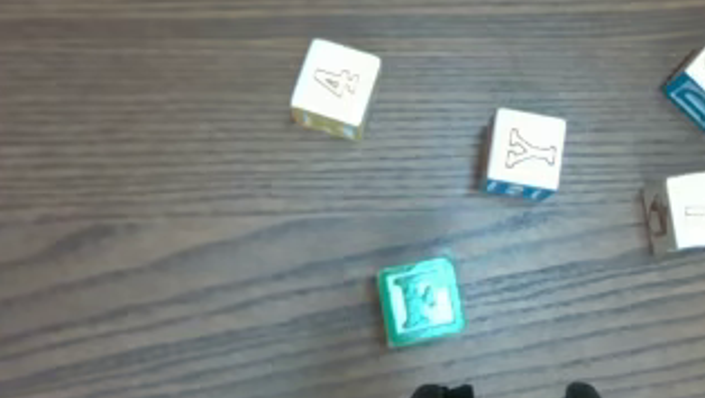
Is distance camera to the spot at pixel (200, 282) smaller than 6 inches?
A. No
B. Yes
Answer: A
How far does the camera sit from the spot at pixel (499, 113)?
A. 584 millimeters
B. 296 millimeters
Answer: B
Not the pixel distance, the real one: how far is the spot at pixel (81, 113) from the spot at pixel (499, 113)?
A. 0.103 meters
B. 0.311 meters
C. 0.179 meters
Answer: C
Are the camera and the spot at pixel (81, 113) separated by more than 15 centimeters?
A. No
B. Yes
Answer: B
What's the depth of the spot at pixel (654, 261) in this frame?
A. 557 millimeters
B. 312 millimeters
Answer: B
